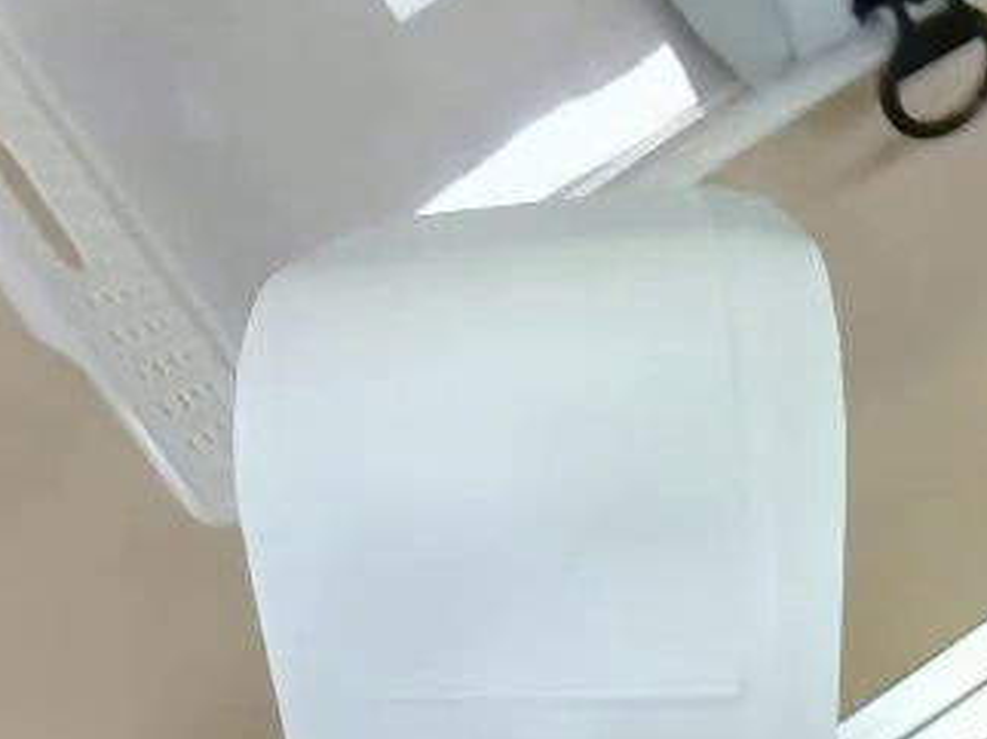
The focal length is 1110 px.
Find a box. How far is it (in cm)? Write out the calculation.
Location: (544, 688)
Edge pixels: (280, 712), (838, 712)
Span in pixels = 838 - 280 = 558 px
Physical span ≈ 4.6 cm
Depth = focal length * physical span / span in pixels = 1110 * 4.6 / 558 = 9.2 cm
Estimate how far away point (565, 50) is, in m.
0.331
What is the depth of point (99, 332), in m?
0.290
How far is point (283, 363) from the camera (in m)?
0.085
